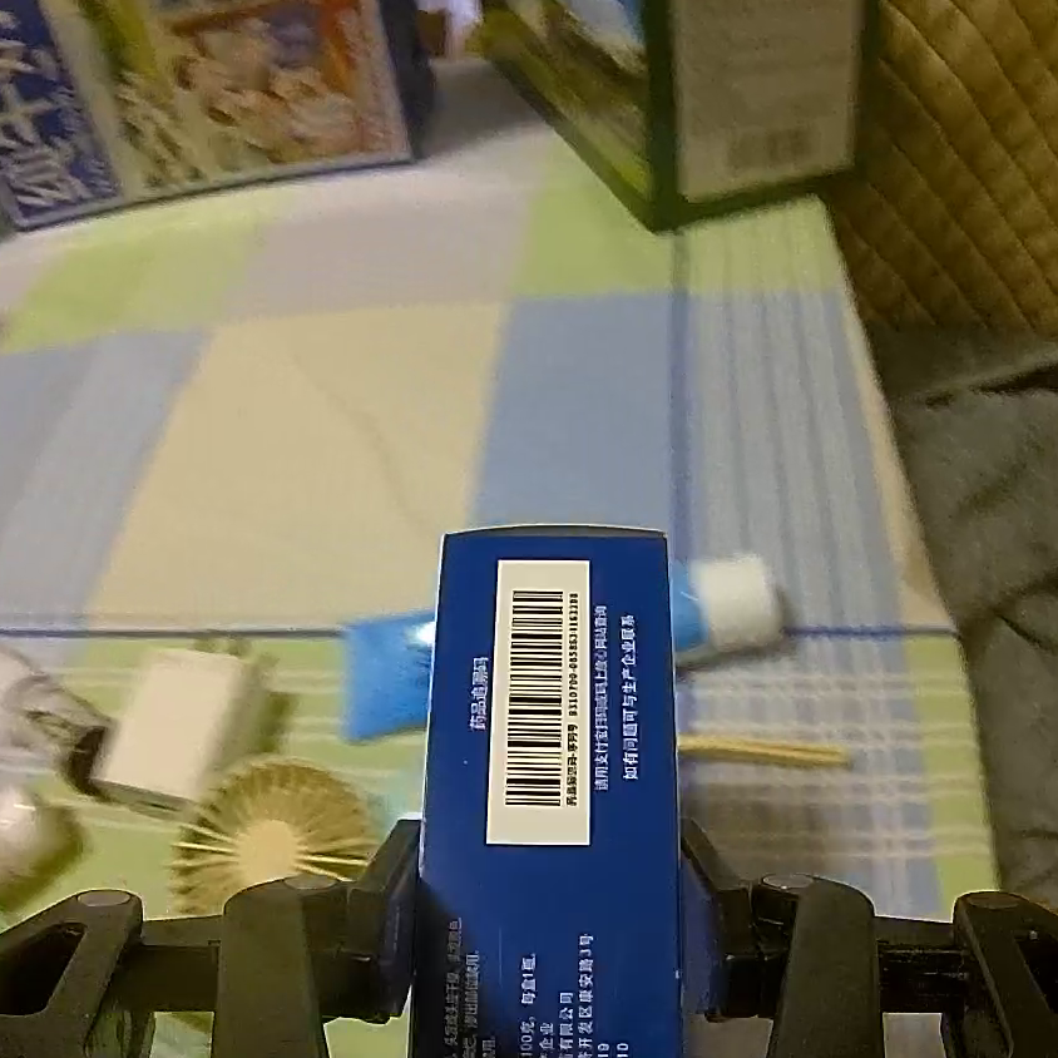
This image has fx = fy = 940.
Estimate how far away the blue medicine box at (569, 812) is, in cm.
12.6
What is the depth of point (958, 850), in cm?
24.8
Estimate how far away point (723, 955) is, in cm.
9.5
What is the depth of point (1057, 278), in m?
0.57
